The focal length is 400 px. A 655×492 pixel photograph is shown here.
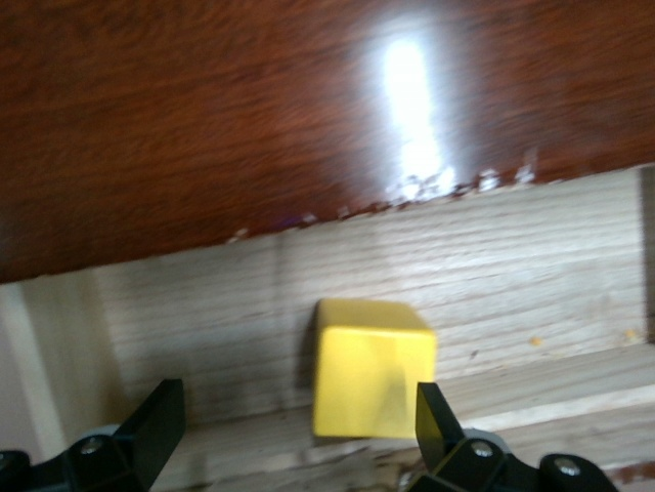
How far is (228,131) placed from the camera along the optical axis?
0.116m

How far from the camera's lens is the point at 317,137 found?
118 millimetres

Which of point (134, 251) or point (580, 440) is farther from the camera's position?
point (580, 440)

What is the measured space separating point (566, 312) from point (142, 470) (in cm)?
21.9

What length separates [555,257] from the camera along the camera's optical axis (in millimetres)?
218

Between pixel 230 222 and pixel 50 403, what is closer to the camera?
pixel 230 222

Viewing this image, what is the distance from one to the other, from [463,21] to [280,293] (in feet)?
0.484

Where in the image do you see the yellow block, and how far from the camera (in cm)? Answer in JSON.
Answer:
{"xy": [373, 381], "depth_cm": 16.7}

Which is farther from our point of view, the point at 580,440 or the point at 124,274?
the point at 124,274

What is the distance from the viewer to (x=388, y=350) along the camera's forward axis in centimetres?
16.6

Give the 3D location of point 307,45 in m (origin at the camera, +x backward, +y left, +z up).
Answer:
(-0.115, 0.007, 0.059)

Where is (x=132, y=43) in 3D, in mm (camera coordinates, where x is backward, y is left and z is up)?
(-113, 57, 58)

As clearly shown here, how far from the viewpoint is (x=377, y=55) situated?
0.382ft

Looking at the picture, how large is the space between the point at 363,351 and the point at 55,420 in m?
0.127

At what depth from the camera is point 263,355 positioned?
21.5cm

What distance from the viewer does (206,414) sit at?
0.712 feet

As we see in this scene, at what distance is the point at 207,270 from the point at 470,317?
145 mm

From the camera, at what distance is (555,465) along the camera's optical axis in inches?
3.77
